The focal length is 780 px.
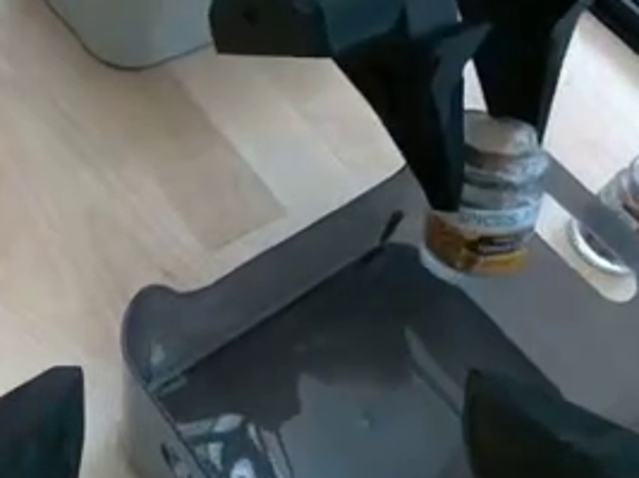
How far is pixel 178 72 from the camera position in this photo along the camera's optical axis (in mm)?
406

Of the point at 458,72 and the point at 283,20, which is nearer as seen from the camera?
the point at 283,20

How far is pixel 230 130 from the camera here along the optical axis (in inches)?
15.53

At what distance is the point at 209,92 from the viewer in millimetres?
405

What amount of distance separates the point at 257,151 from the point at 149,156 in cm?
5.5

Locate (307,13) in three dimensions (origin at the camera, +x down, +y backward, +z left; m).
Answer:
(-0.059, -0.206, 0.004)

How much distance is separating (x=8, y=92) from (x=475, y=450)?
0.325 metres

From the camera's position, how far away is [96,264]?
1.068ft

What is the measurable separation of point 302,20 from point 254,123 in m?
0.198

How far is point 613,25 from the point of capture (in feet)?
1.806

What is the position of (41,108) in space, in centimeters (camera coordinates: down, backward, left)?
(-6.3, -36.3, 13.5)

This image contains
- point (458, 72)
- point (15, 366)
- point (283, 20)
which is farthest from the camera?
point (15, 366)

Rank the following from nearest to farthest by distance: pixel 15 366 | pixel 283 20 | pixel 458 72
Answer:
pixel 283 20, pixel 458 72, pixel 15 366

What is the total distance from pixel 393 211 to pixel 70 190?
14.4cm

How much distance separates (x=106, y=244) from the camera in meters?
0.332

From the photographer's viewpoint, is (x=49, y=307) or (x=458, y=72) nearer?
(x=458, y=72)

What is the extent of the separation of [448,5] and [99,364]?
0.183m

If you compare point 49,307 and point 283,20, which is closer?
point 283,20

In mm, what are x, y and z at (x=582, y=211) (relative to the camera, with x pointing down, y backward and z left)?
(-11, -334, -105)

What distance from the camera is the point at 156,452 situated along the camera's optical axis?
24.7 cm

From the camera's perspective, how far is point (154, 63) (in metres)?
0.398

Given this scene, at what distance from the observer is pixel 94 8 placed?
0.367m

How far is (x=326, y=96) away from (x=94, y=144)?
5.25 inches
